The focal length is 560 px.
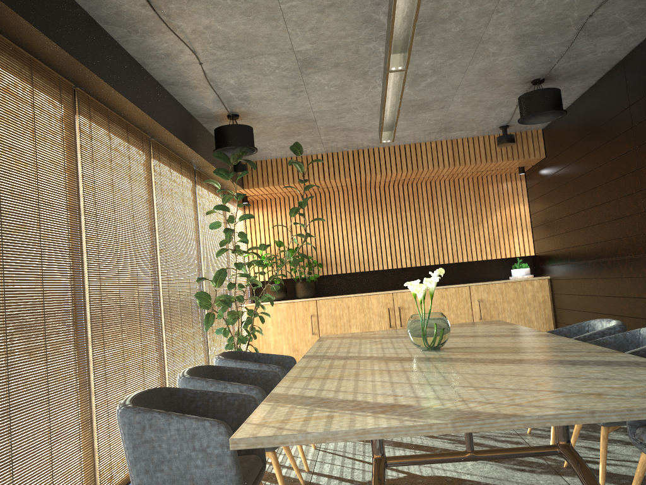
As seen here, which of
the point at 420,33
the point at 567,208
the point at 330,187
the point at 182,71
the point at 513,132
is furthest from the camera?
the point at 330,187

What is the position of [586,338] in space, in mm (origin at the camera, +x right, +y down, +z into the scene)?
(2008, 729, 4265)

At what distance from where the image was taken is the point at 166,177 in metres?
6.00

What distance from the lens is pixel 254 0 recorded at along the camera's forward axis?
400cm

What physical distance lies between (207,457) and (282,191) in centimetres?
687

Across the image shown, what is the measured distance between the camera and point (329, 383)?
283 cm

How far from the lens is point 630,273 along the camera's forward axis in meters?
6.11

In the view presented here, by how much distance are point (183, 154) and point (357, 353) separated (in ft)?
11.6

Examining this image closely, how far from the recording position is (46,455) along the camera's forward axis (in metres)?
3.36

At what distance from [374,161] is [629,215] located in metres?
4.22

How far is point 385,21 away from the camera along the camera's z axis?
441 centimetres

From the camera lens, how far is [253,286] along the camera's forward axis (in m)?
9.97

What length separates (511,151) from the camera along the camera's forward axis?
8475 millimetres

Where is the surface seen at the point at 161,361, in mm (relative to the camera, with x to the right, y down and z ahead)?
(-1539, 1135, 5340)

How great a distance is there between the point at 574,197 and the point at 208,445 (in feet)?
21.1

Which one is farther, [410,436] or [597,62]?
[597,62]

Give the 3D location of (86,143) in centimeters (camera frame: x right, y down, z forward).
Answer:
(-180, -76, 425)

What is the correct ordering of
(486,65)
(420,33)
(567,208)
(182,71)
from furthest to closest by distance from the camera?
(567,208), (486,65), (182,71), (420,33)

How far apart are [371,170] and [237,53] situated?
13.4 feet

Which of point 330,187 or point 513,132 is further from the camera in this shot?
point 330,187

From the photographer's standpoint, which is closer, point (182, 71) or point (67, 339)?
point (67, 339)

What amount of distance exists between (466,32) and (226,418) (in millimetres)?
3732

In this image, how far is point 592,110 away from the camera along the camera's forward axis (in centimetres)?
665
